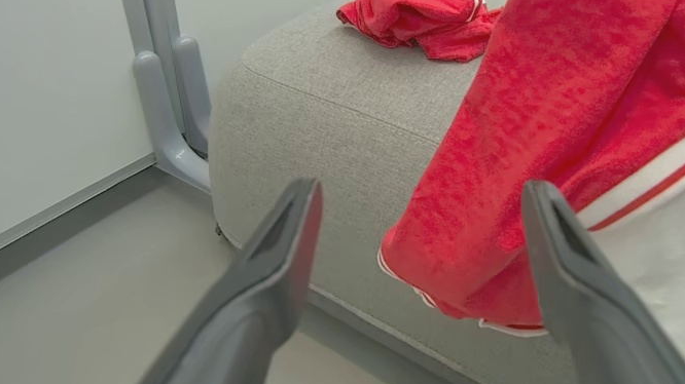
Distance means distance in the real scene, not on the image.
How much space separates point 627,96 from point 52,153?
2.258 feet

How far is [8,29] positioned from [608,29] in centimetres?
62.4

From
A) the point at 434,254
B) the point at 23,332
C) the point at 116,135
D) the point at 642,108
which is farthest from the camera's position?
the point at 116,135

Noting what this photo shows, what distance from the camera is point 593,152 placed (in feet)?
0.622

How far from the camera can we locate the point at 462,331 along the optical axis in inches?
17.46

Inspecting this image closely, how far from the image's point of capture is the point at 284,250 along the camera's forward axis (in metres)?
0.083

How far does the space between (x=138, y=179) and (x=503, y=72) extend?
2.534 ft

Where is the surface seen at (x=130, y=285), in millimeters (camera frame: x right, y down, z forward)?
(-276, 122, 698)

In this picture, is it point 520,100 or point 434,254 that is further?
point 434,254

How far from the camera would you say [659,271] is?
0.615 ft

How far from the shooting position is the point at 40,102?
634mm

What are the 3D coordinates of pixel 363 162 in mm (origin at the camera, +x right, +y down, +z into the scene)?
(19, -26, 433)

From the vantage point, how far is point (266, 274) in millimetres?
79

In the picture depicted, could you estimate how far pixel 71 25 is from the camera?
62.5 centimetres

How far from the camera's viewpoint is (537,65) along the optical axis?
0.194 meters

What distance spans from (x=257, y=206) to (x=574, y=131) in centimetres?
39.1

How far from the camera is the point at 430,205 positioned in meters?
0.239

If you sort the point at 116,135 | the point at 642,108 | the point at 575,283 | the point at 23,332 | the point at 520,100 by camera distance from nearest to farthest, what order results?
the point at 575,283 < the point at 642,108 < the point at 520,100 < the point at 23,332 < the point at 116,135

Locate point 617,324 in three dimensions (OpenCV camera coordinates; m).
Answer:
(0.040, 0.019, 0.069)

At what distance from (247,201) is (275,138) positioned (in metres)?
0.093

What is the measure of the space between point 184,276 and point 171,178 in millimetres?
223

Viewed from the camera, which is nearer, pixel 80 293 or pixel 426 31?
pixel 426 31

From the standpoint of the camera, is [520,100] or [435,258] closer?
[520,100]
